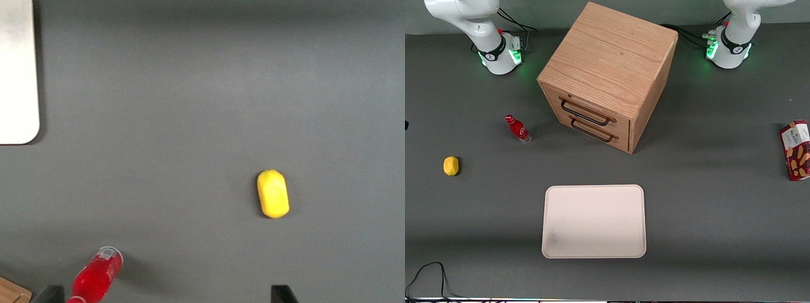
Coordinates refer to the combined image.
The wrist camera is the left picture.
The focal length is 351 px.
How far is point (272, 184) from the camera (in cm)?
56.4
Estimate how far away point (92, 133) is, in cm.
60.4
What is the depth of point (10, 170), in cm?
61.7
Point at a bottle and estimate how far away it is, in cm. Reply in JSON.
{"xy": [96, 280], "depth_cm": 51.3}
